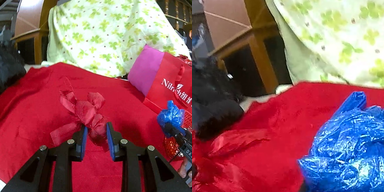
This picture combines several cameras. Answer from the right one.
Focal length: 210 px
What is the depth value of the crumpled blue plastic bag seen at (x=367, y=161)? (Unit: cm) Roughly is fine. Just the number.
9
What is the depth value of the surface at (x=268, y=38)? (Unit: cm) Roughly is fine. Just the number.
118
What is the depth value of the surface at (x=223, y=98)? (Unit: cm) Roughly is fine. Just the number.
97
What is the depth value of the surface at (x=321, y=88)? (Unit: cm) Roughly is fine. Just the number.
77
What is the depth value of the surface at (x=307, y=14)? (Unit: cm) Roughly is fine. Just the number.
105
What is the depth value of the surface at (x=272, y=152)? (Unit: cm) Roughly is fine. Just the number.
59
